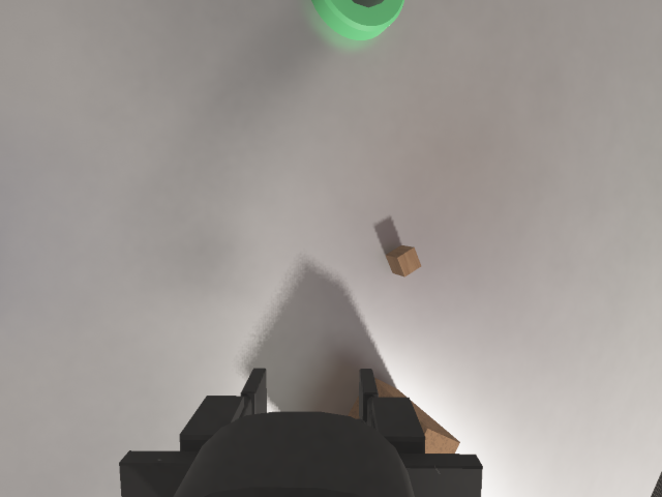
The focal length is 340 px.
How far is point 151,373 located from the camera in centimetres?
27.1

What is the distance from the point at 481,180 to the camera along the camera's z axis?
386 millimetres

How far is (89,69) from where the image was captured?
0.236 metres

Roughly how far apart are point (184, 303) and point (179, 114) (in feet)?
0.489

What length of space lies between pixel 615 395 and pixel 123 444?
68.5 centimetres

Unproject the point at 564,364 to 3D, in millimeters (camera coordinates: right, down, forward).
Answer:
(332, 166, 482)

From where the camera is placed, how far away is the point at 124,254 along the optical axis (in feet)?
0.838

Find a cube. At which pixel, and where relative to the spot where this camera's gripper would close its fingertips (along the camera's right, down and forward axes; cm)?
(403, 260), offset (7.9, -5.5, 17.1)

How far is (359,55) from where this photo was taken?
31.3cm

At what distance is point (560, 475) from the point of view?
50.6cm

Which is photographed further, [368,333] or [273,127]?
[368,333]

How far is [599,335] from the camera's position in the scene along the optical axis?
1.667 ft

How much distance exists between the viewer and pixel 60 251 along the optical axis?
0.787 ft

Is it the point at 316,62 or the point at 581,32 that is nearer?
the point at 316,62

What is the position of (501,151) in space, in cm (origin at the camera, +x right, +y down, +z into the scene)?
(19.8, -11.2, 39.3)

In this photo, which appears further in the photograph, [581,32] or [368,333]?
[581,32]

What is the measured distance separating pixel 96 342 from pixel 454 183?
0.362 metres

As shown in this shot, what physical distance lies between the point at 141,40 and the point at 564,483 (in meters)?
0.753
